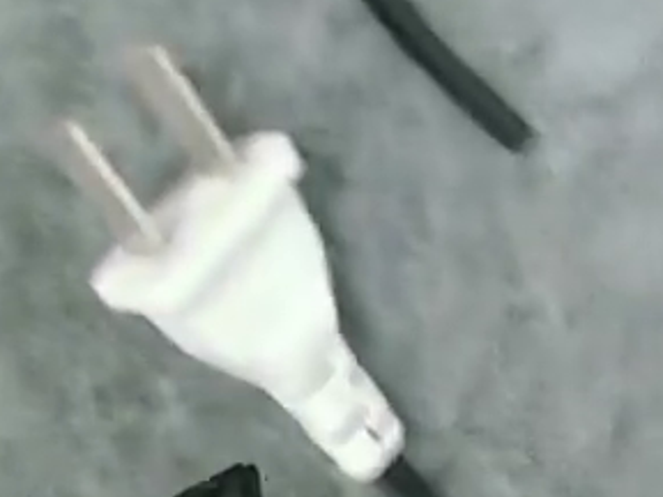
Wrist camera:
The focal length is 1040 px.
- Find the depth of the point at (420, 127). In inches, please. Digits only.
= 4.5
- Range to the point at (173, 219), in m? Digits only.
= 0.116
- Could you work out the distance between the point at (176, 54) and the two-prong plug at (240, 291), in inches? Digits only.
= 1.0
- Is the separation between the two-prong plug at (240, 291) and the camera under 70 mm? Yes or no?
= No.
